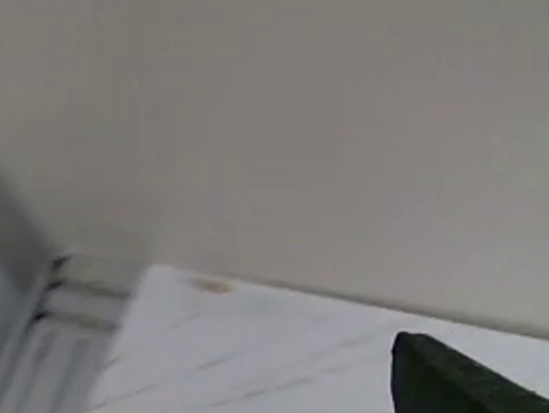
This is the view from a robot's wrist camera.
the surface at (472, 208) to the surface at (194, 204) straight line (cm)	17
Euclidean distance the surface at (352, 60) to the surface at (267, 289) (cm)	26
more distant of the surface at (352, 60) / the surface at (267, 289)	surface at (267, 289)
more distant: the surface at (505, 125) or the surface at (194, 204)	surface at (194, 204)
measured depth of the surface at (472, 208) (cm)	45
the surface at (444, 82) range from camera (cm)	38
